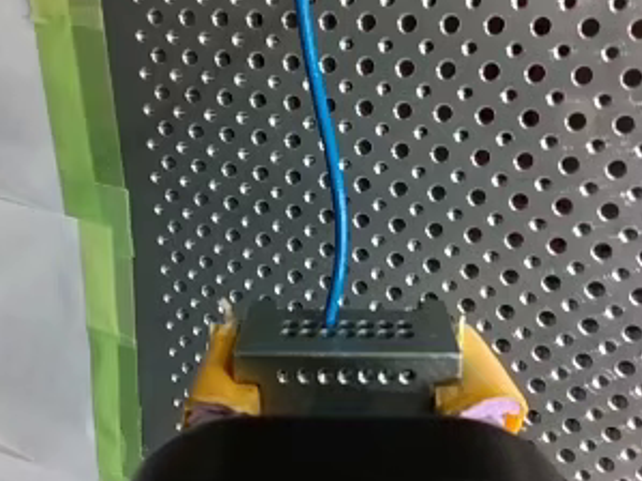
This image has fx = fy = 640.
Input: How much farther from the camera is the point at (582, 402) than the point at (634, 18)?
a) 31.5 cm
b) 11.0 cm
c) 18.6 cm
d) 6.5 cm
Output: d) 6.5 cm
